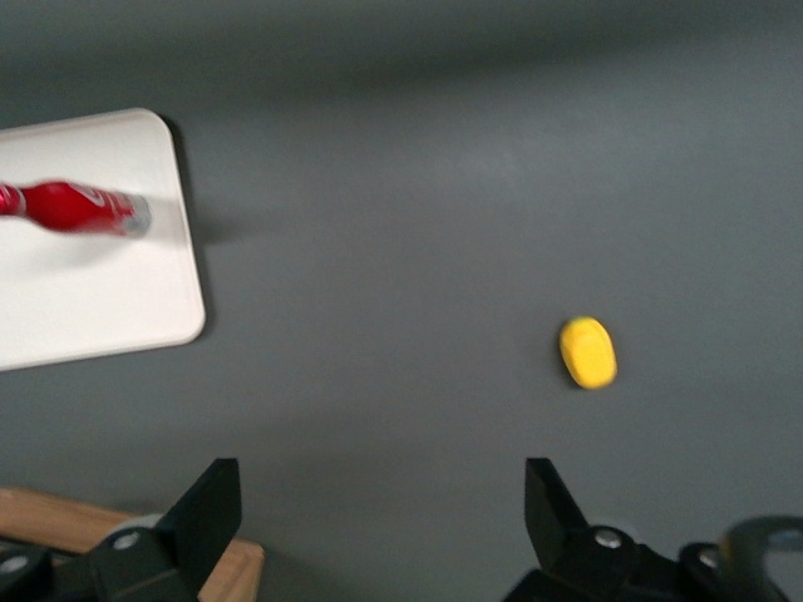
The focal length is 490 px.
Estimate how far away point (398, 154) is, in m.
0.545
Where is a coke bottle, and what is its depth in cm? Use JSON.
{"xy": [59, 206], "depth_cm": 42.1}
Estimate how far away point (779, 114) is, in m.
0.533
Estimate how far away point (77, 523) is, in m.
0.553
